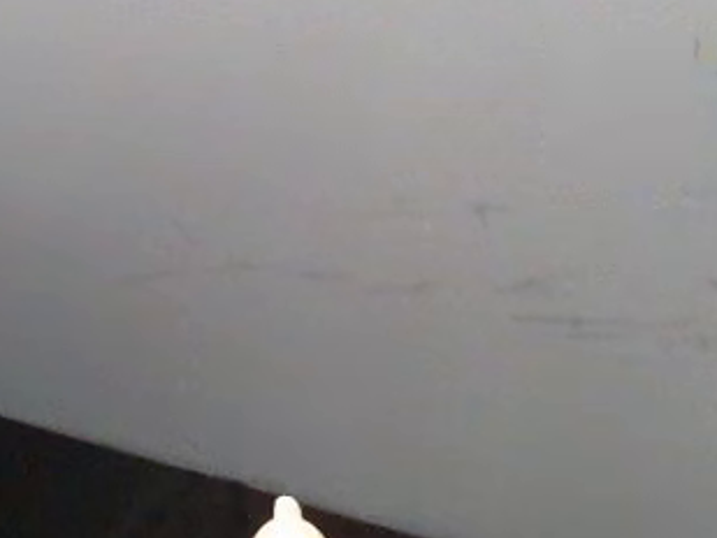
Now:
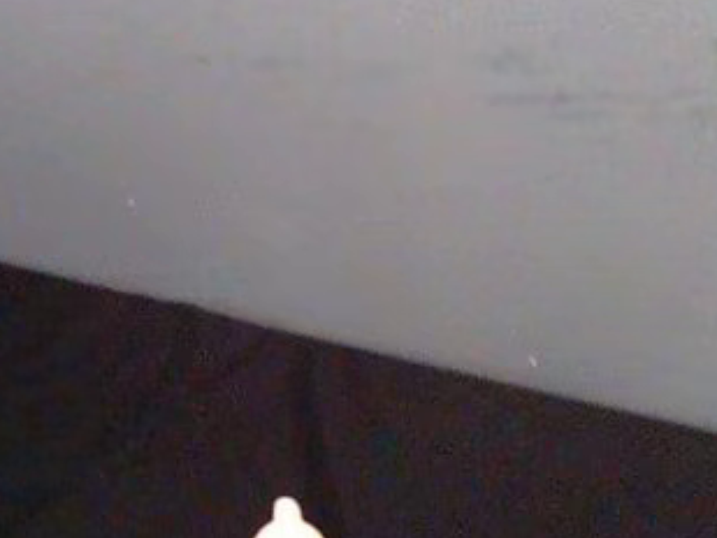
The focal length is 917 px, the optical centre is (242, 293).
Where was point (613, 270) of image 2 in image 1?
[637, 472]
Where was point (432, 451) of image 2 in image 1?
out of view
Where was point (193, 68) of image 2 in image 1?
[245, 275]
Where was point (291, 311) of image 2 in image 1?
[337, 494]
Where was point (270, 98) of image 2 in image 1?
[315, 305]
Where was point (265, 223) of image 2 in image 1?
[312, 413]
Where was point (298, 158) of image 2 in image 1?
[341, 358]
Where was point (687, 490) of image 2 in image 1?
out of view
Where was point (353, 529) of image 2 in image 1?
out of view
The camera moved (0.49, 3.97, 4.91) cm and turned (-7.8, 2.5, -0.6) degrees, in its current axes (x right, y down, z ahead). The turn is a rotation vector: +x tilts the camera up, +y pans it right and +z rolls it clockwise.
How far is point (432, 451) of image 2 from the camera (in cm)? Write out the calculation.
Match in image 1: out of view, so can't triangulate
Depth ≈ 45.4 cm
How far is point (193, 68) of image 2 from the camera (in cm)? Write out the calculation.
Match in image 1: (245, 275)
Lens distortion: small
Without the rotation = (245, 275) rotated by (7.8, -2.5, 0.6) degrees = (206, 149)
Parallax in y = 149 − 68 = 81 px
Pixels from centre = 149 − 293 = -144 px
Depth = (focal length × move down − pixels from centre × move ahead) / parallax = (917 × 3.97 − (-144) × 4.91) / 81 = (3640.49 − (-707.04)) / 81 = 4347.53 / 81 = 53.7 cm
